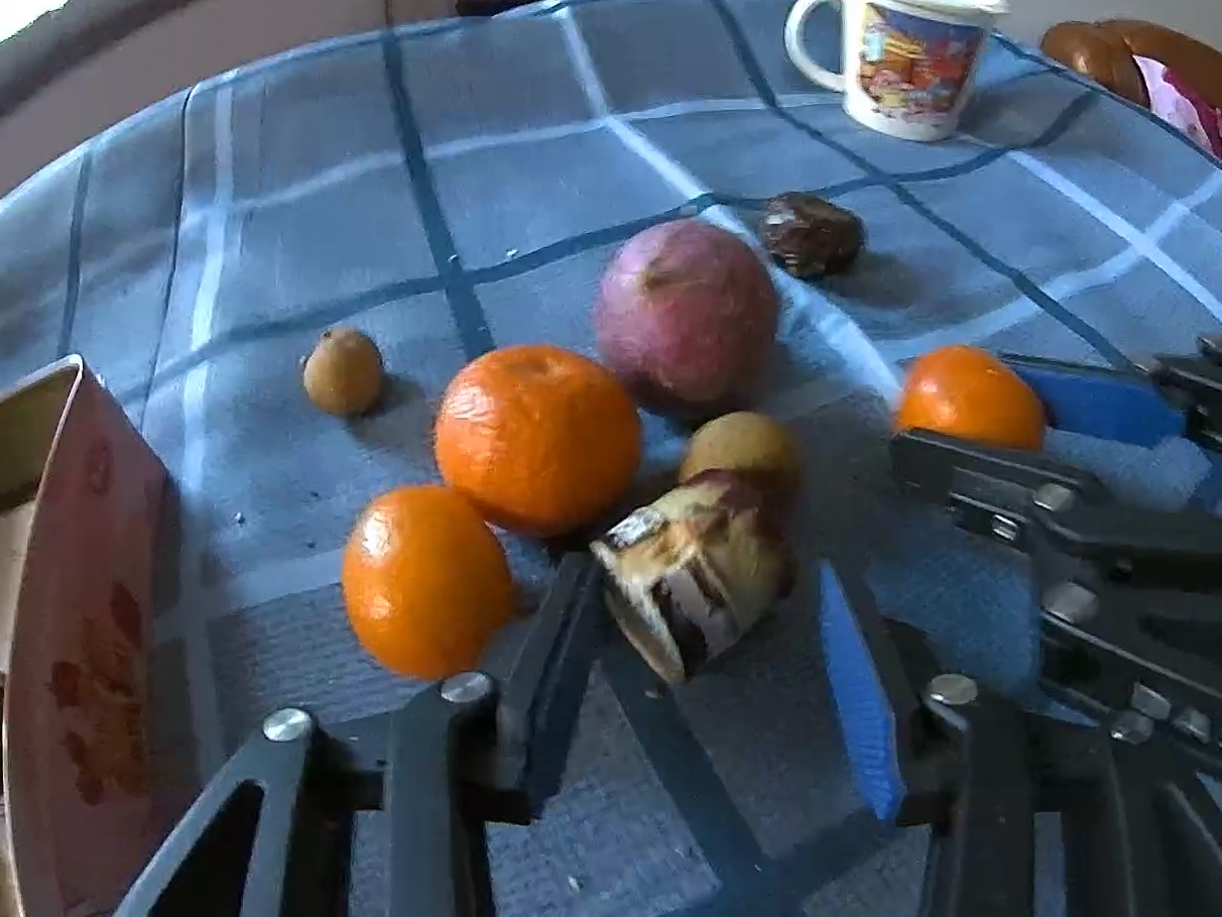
(1) The printed mug at (x=918, y=25), the orange at (x=536, y=435): which is bigger in real life?
Solution: printed mug
(2) In relation to the printed mug at (x=918, y=25), is the orange at (x=536, y=435) right or left in the image?
Solution: left
(3) Is the dark wrinkled fruit at (x=811, y=234) narrow enough for the robot's fingers, which open to 3 in? Answer yes or no.
Solution: Yes.
(4) In the frame, is the dark wrinkled fruit at (x=811, y=234) to the right or to the left of the orange at (x=536, y=435)?
Solution: right
(5) Seen from the wrist camera, is moving the printed mug at (x=918, y=25) toward the round reddish-purple fruit at (x=688, y=308) a move to the right or to the left?
Solution: left
(6) To put the dark wrinkled fruit at (x=811, y=234) where the small brown fruit at (x=346, y=366) is, should it go right or left in the photo?
Solution: left
(7) Okay, so there's the printed mug at (x=918, y=25). Is the small brown fruit at (x=346, y=366) closer to the camera than that, or farther?
Solution: closer
(8) Would getting the orange at (x=536, y=435) to the printed mug at (x=918, y=25) involve moving it closer to the camera or farther from the camera?
Solution: farther
